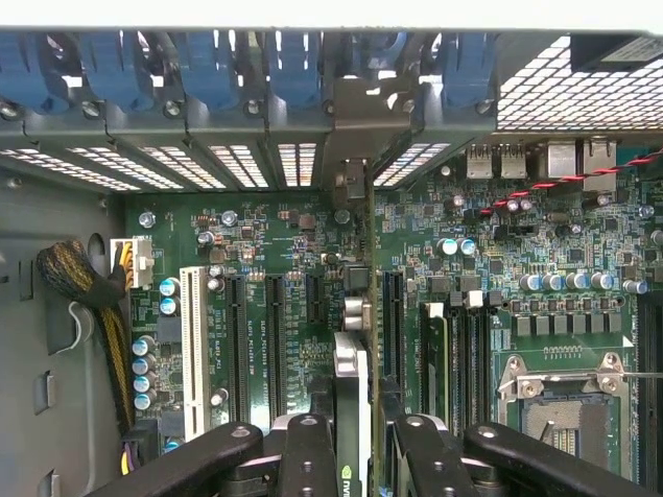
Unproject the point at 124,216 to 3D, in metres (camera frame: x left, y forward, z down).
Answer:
(0.105, 0.208, -0.016)

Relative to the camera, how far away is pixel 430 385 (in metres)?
0.215

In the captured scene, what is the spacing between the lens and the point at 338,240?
0.216m

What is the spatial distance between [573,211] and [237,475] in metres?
0.216

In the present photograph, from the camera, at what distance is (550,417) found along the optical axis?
0.724 ft

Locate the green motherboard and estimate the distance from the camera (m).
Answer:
(260, 234), 0.213 m

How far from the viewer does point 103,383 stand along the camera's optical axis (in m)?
0.193

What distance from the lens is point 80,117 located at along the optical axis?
10.3 centimetres

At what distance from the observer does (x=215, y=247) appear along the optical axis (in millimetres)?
211

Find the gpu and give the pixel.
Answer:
(353, 386)

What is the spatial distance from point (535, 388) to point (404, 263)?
0.098 meters

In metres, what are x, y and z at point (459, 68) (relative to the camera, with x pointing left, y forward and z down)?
(-0.030, 0.096, -0.042)

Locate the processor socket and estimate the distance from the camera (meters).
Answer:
[567, 400], 0.222 meters

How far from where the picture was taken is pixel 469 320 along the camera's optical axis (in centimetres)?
21.7

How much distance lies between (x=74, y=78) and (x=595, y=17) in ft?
0.365

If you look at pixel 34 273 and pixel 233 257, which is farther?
pixel 233 257

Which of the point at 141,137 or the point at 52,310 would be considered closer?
the point at 141,137

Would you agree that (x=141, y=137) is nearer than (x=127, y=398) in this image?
Yes

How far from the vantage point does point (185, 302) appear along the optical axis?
19.8 cm

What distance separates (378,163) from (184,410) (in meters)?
0.156
